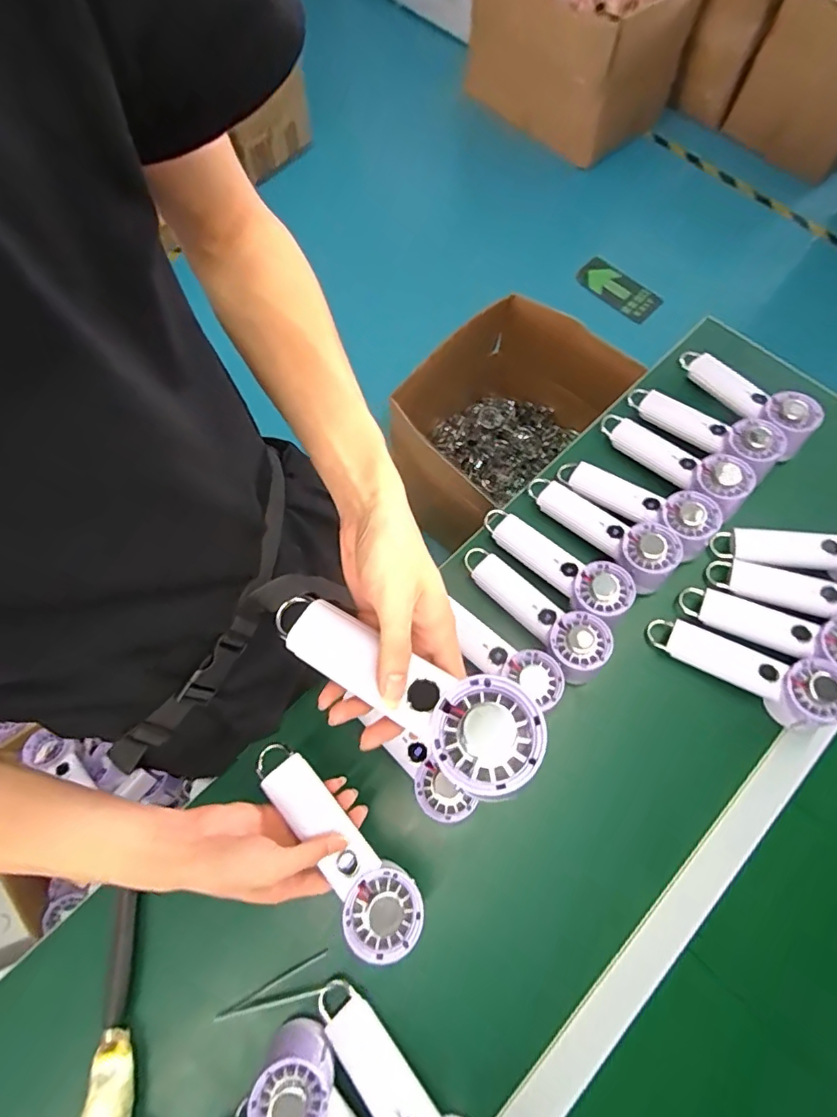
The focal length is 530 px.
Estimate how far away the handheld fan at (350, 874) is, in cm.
45.5
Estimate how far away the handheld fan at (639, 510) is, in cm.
65.9
